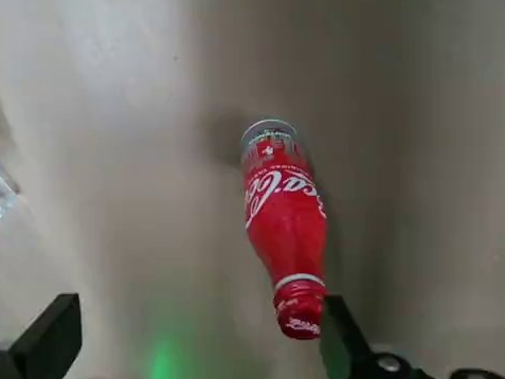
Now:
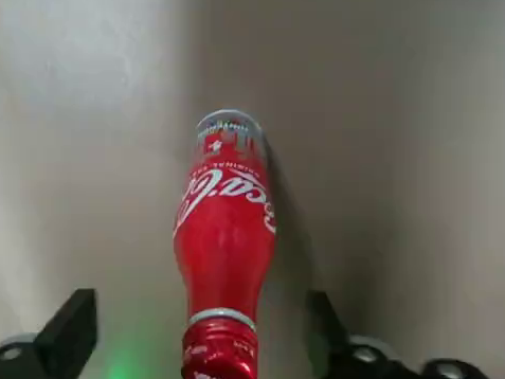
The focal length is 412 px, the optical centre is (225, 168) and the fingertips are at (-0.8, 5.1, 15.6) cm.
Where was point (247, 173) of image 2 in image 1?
[299, 172]
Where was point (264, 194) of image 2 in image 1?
[314, 189]
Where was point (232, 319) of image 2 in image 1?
[309, 280]
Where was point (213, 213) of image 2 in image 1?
[280, 205]
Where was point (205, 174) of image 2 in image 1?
[267, 175]
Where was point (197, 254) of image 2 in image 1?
[272, 237]
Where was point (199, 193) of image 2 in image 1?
[266, 190]
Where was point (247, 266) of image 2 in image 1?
[311, 243]
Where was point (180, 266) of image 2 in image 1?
[256, 248]
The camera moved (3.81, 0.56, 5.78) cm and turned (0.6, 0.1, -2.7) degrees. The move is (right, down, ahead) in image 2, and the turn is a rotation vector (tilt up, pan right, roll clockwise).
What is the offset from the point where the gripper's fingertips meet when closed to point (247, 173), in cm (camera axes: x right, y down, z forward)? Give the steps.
Same point in image 1: (299, 172)
Lens distortion: small
Corrected for the turn = (299, 172) rotated by (-0.6, -0.1, 2.7) degrees = (298, 180)
Shift in x = 298 - 247 = 51 px
Pixels from centre = 298 - 225 = 73 px
Depth = (focal length · move right - pixels from centre · move ahead) / shift = (412 · 3.81 - 73 · 5.78) / 51 = (1569.72 - 421.94) / 51 = 1147.78 / 51 = 22.5 cm
Right of the camera = (x - centre x) · depth / focal length = (247 - 225) · 22.5 / 412 = 1.2 cm
Down from the camera = (y - centre y) · depth / focal length = (173 - 168) · 22.5 / 412 = 0.3 cm
From the fingertips = (right, down, depth) - fingertips = (1.2, 0.3, 22.5) - (-0.8, 5.1, 15.6) = (2.0, -4.8, 6.9) cm
Is that point where the fingertips would close? no
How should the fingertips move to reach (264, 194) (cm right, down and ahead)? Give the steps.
Same point in image 1: (314, 189)
Lens distortion: small
Corrected for the turn = (314, 189) rotated by (-0.6, -0.1, 2.7) degrees = (312, 197)
Shift in x = 312 - 264 = 48 px
Pixels from centre = 312 - 225 = 87 px
Depth = (focal length · move right - pixels from centre · move ahead) / shift = (412 · 3.81 - 87 · 5.78) / 48 = (1569.72 - 502.86) / 48 = 1066.86 / 48 = 22.2 cm
Right of the camera = (x - centre x) · depth / focal length = (264 - 225) · 22.2 / 412 = 2.1 cm
Down from the camera = (y - centre y) · depth / focal length = (194 - 168) · 22.2 / 412 = 1.4 cm
From the fingertips = (right, down, depth) - fingertips = (2.1, 1.4, 22.2) - (-0.8, 5.1, 15.6) = (2.9, -3.7, 6.6) cm
Is that point where the fingertips would close? no
